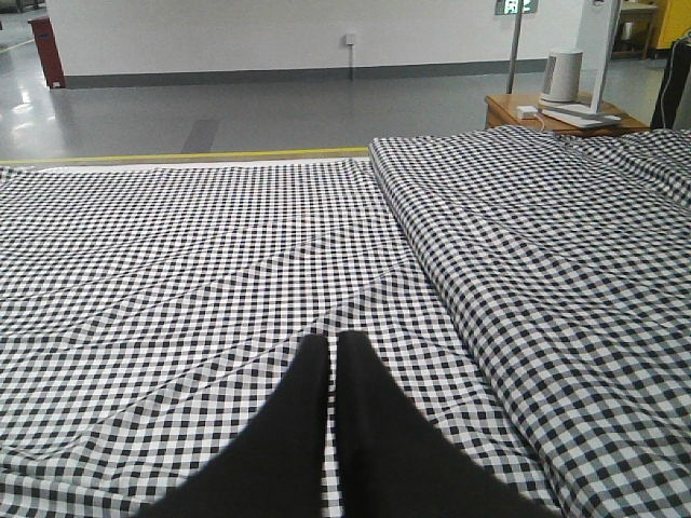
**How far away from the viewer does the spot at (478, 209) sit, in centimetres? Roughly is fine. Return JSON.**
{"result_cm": 104}

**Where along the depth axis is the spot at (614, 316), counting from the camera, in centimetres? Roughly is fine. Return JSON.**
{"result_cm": 71}

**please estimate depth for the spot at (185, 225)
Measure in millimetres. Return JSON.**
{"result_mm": 1185}

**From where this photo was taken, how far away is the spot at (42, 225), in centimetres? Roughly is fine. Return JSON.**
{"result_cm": 120}

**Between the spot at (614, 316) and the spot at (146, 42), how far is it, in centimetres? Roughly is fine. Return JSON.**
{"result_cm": 477}

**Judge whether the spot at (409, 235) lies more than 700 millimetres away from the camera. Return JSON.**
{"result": true}

